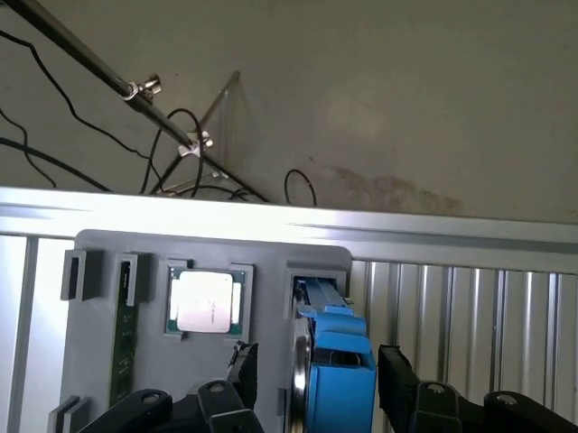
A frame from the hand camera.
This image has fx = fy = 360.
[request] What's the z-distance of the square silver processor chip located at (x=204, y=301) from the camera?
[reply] 9.7 inches
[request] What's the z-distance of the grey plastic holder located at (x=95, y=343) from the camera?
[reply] 10.1 inches
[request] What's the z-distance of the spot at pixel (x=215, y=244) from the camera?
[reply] 10.4 inches
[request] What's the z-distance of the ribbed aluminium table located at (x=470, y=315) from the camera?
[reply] 10.5 inches
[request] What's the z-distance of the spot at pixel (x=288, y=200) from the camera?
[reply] 43.7 inches
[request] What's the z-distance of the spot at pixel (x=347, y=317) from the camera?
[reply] 4.5 inches
